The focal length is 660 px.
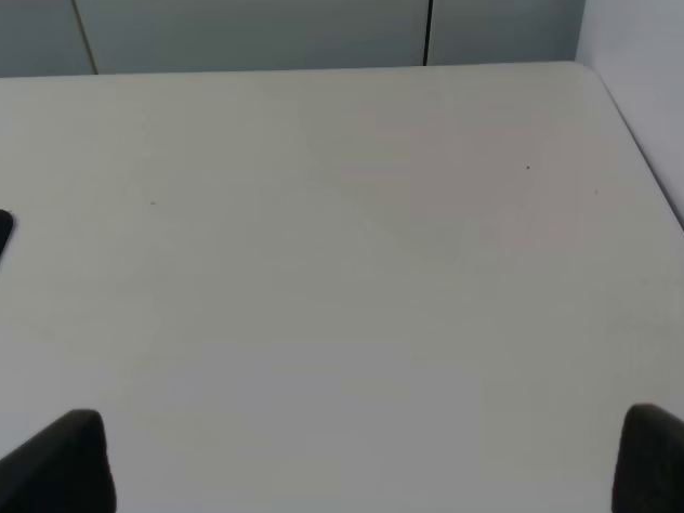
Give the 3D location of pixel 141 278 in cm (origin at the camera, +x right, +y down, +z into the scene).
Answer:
(-14.6, 1.6, 48.2)

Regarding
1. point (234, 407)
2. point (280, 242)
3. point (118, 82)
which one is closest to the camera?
point (234, 407)

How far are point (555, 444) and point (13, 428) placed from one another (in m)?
0.325

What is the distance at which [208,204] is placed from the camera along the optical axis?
1.763 feet

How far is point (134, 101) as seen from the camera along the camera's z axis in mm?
639

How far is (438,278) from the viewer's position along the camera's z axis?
0.484 m

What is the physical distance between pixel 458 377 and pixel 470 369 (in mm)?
10

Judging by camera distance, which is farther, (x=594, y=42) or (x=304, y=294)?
(x=594, y=42)

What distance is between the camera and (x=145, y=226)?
0.519 meters

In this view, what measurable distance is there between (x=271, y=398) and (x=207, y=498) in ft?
0.230

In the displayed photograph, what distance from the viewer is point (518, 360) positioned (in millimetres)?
436

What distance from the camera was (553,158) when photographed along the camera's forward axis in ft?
1.906

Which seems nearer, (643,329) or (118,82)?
(643,329)

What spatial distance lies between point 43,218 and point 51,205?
0.049ft

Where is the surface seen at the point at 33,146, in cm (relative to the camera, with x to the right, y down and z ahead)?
(-27.3, -9.7, 58.8)

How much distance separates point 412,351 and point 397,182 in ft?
0.565

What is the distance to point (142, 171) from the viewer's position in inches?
22.23

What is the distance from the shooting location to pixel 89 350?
0.439 m

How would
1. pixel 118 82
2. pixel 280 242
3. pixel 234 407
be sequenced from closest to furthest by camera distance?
pixel 234 407, pixel 280 242, pixel 118 82

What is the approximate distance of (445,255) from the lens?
50.0 centimetres

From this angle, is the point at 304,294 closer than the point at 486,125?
Yes

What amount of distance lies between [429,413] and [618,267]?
19.4 centimetres

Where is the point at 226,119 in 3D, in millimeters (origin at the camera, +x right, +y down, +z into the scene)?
(-108, -128, 620)
